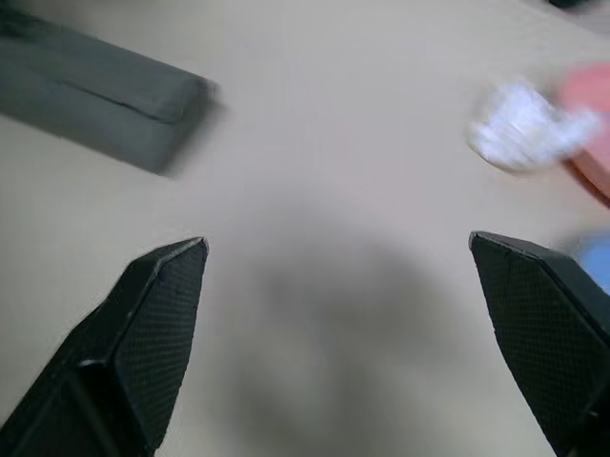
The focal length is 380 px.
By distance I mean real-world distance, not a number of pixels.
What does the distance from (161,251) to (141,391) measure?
30mm

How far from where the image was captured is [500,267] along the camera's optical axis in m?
0.09

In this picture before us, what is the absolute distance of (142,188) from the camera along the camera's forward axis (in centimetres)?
19.8

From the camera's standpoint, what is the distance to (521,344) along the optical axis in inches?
3.05

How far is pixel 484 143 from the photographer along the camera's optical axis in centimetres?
26.4

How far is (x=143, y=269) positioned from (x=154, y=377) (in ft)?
0.07

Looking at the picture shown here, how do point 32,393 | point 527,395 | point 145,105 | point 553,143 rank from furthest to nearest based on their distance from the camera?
point 553,143, point 145,105, point 527,395, point 32,393

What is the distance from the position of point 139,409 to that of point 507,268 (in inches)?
3.06

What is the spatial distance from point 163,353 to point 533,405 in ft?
0.24

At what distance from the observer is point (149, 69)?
20.2 cm

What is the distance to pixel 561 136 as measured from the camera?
24.4 centimetres

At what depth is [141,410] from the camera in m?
0.06

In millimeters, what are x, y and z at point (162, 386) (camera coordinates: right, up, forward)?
(-26, -30, 71)

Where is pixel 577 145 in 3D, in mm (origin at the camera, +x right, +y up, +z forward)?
(189, 56, 258)

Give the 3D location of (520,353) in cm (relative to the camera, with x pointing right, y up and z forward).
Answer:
(4.5, -2.6, 7.8)

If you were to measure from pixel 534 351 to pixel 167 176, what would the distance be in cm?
18.4

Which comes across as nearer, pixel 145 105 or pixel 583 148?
pixel 145 105

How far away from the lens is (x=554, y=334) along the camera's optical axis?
2.64 inches

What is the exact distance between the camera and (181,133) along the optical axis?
224mm

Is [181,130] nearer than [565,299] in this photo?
No

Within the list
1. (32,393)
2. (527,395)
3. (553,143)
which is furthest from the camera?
(553,143)

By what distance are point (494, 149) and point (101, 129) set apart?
0.799 feet
